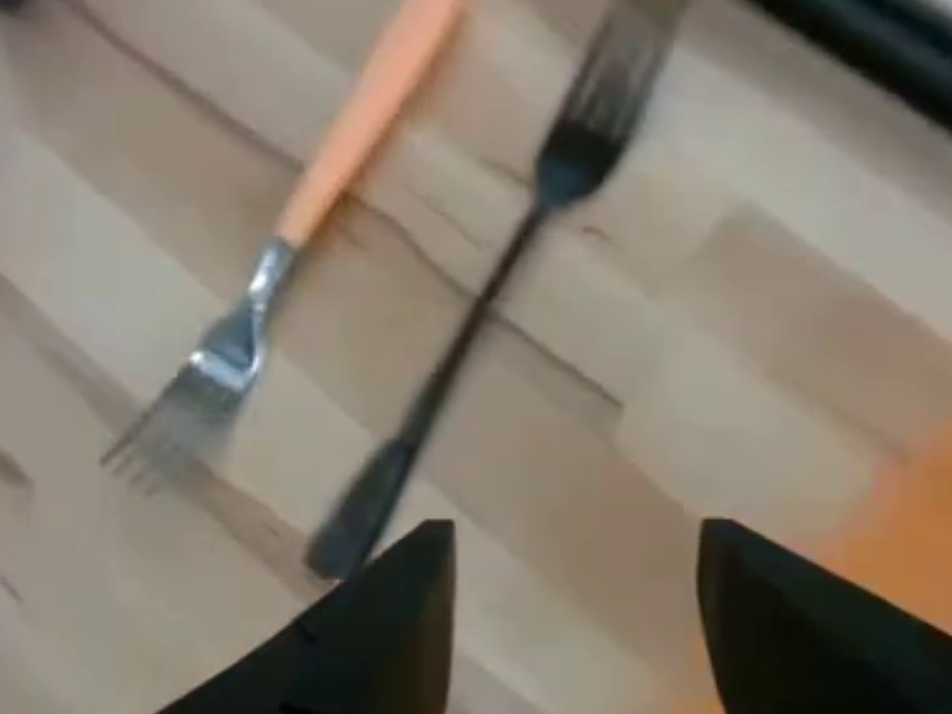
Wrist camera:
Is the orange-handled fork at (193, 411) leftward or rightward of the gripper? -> Left.
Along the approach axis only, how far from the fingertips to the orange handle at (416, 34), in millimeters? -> 207mm.
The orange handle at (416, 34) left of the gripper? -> Yes.
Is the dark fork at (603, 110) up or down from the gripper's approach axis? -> Up.
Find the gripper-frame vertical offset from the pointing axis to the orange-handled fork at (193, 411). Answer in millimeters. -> 39mm down.
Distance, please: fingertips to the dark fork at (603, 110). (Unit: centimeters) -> 20.2cm.
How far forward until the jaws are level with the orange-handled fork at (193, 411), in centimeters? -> 16.5cm.
